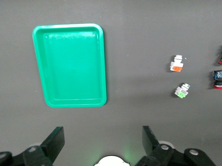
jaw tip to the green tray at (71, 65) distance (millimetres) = 443
